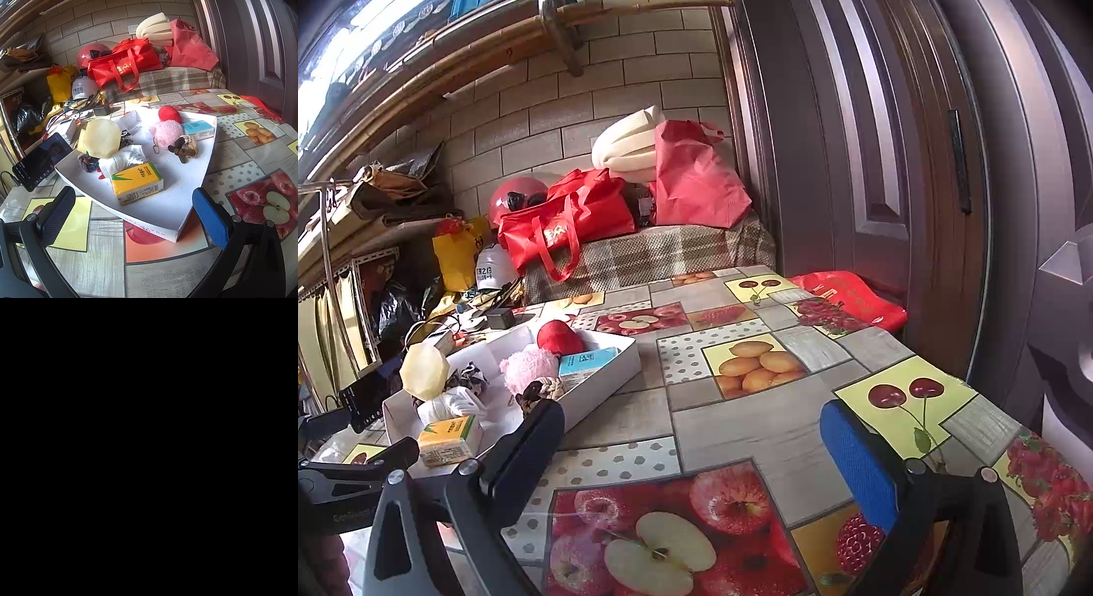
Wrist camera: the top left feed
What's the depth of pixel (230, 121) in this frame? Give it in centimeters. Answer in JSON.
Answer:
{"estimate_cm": 37.8}
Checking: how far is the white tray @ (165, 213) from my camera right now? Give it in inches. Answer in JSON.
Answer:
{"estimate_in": 7.1}
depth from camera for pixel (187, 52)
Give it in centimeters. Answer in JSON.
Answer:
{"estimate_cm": 63.1}
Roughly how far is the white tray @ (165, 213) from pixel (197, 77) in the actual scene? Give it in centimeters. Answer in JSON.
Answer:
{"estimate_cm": 75.6}
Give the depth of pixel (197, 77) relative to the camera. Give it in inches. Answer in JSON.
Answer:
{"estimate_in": 27.3}
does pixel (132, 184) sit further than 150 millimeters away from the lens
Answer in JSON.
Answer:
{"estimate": true}
